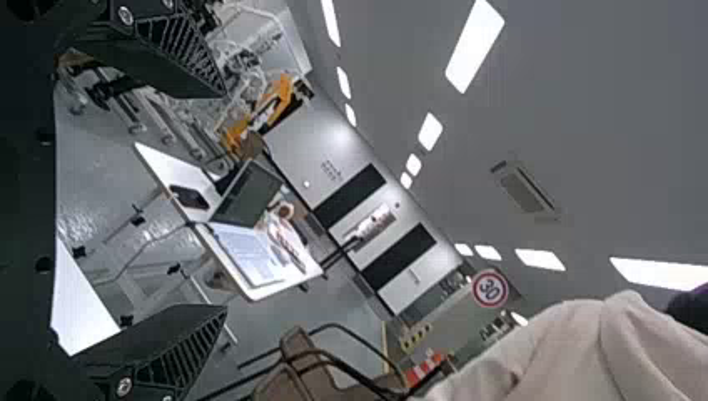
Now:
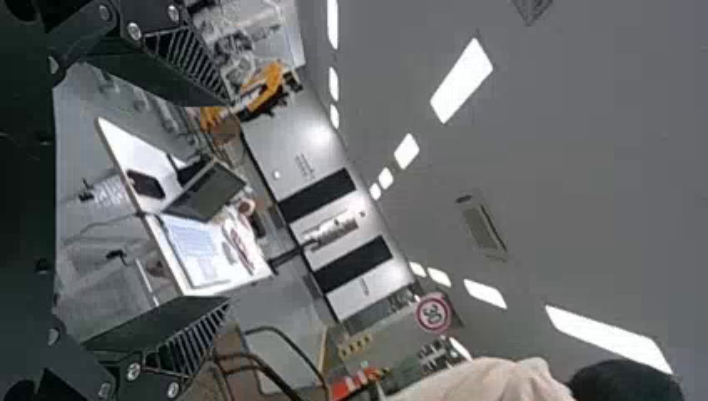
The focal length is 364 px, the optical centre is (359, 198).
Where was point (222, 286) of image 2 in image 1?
[279, 285]
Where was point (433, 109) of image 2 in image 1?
[448, 81]
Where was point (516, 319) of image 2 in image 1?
[578, 279]
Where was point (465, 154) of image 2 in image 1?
[491, 120]
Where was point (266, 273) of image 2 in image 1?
[318, 271]
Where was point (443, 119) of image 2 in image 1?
[461, 89]
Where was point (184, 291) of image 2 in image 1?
[245, 291]
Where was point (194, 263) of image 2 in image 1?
[249, 265]
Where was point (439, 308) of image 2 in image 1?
[495, 281]
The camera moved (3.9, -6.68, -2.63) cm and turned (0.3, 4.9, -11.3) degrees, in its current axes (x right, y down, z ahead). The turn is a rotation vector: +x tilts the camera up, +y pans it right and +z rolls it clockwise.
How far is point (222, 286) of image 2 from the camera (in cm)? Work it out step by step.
Match in image 1: (279, 285)
Lens distortion: small
Without the rotation = (279, 285) rotated by (-0.3, -4.9, 11.3) degrees = (229, 268)
Shift in y = 268 − 286 = -18 px
Pixels from centre = 268 − 198 = 70 px
Depth = (focal length × move down − pixels from centre × move ahead) ÷ shift = (364 × (-6.68) − 70 × (-2.63)) ÷ (-18) = (-2431.52 − (-184.1)) ÷ (-18) = -2247.42 ÷ (-18) = 124.9 cm
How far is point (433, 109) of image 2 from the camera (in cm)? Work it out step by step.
Match in image 1: (448, 81)
Lens distortion: small
Without the rotation = (448, 81) rotated by (-0.3, -4.9, 11.3) degrees = (436, 102)
Shift in y = 102 − 109 = -7 px, too small to triangulate
Estimated depth ≈ 392.8 cm
